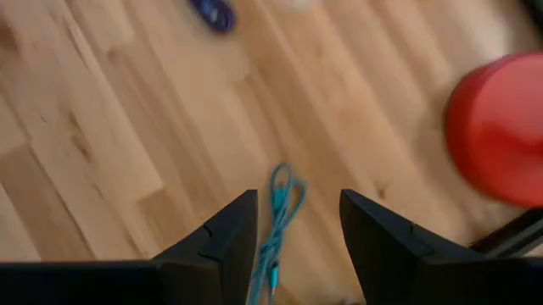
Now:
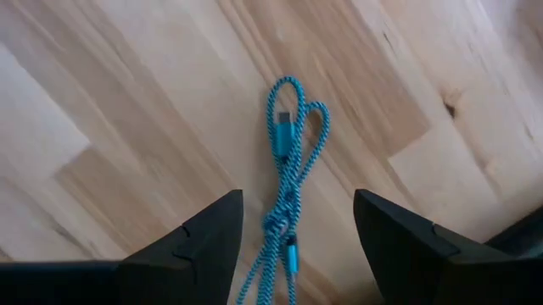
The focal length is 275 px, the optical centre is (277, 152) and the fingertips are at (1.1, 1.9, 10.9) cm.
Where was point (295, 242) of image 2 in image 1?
[278, 265]
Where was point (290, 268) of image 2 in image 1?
[271, 284]
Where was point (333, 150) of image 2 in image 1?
[308, 212]
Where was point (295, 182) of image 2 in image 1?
[282, 225]
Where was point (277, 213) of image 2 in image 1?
[268, 243]
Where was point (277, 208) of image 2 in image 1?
[269, 241]
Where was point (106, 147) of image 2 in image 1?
[172, 189]
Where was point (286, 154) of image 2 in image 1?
[278, 208]
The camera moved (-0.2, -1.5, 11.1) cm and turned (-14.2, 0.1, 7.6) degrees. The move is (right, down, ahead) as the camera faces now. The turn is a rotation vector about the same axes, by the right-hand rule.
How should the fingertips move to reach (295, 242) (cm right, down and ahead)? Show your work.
Match in image 1: (278, 265)
Lens distortion: small
Without the rotation = (278, 265) rotated by (14.2, -0.1, -7.6) degrees = (287, 191)
Shift in y = 191 - 242 = -51 px
Pixels from centre = 191 - 152 = 39 px
Depth = (focal length · move down - pixels from centre · move ahead) / shift = (275 · (-1.5) - 39 · 11.1) / (-51) = (-412.5 - 432.9) / (-51) = -845.4 / (-51) = 16.6 cm
Right of the camera = (x - centre x) · depth / focal length = (295 - 277) · 16.6 / 275 = 1.1 cm
Down from the camera = (y - centre y) · depth / focal length = (242 - 152) · 16.6 / 275 = 5.4 cm
Offset = (right, down, depth) - fingertips = (1.1, 5.4, 16.6) - (1.1, 1.9, 10.9) = (0.0, 3.5, 5.7) cm
Between the fingers? no
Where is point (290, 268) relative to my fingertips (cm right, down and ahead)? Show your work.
Match in image 1: (271, 284)
Lens distortion: small
Without the rotation = (271, 284) rotated by (14.2, -0.1, -7.6) degrees = (283, 208)
Shift in y = 208 - 268 = -60 px
Pixels from centre = 208 - 152 = 56 px
Depth = (focal length · move down - pixels from centre · move ahead) / shift = (275 · (-1.5) - 56 · 11.1) / (-60) = (-412.5 - 621.6) / (-60) = -1034.1 / (-60) = 17.2 cm
Right of the camera = (x - centre x) · depth / focal length = (290 - 277) · 17.2 / 275 = 0.8 cm
Down from the camera = (y - centre y) · depth / focal length = (268 - 152) · 17.2 / 275 = 7.3 cm
Offset = (right, down, depth) - fingertips = (0.8, 7.3, 17.2) - (1.1, 1.9, 10.9) = (-0.3, 5.4, 6.3) cm
Between the fingers? no
